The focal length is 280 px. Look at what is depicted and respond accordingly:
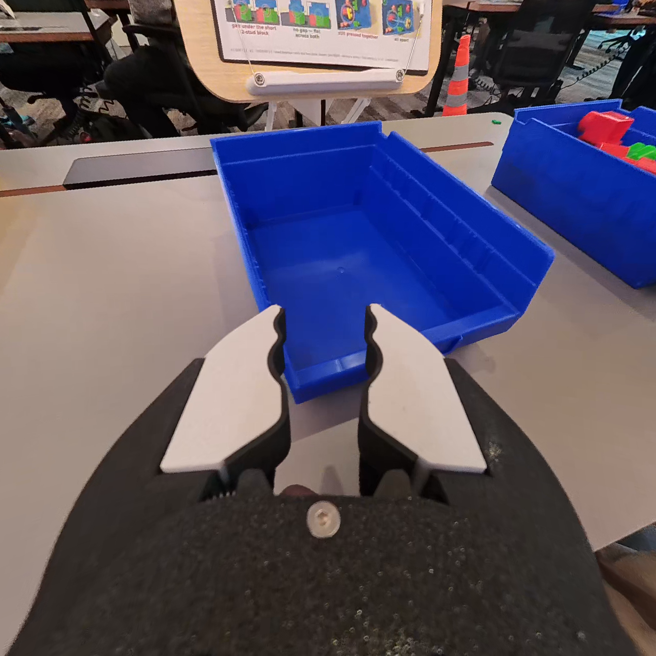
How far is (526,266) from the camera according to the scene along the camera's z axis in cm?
22.1

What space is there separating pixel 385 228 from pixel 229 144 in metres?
0.212

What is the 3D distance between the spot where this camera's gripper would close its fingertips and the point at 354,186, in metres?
0.318

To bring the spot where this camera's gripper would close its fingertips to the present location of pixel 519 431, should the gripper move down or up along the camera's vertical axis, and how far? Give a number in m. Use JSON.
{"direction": "down", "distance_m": 0.035}

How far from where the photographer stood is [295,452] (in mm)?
210

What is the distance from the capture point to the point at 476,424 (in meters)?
0.070

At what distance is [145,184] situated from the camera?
43.9 centimetres

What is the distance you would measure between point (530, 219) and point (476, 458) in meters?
0.479

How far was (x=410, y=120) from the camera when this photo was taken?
0.642 metres

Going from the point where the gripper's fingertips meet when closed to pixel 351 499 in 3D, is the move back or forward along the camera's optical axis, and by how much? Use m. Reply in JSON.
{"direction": "back", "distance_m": 0.091}

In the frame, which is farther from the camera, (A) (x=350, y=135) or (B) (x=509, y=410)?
(A) (x=350, y=135)

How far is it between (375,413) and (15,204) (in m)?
0.596

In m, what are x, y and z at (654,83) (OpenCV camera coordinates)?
(2.929, -2.193, 2.469)

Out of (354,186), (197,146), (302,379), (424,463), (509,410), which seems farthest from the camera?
(197,146)

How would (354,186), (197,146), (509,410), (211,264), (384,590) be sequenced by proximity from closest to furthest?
(384,590)
(509,410)
(211,264)
(354,186)
(197,146)

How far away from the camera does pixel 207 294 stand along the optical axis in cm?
30.4

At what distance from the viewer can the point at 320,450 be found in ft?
0.695

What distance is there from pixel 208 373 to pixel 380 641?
7.2cm

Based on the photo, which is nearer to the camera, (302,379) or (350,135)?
(302,379)

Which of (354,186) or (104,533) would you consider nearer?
(104,533)

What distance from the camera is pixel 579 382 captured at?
252 millimetres

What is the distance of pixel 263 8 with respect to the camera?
1.064 ft

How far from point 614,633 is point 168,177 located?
0.606m

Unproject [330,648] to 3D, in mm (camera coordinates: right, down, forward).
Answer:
(0, 43, 36)

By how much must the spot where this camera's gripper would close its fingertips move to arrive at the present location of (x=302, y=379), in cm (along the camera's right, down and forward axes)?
(-1.5, 4.3, 3.5)

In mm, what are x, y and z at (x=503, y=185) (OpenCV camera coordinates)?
(285, -232, 449)

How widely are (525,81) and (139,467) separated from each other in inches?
128.93
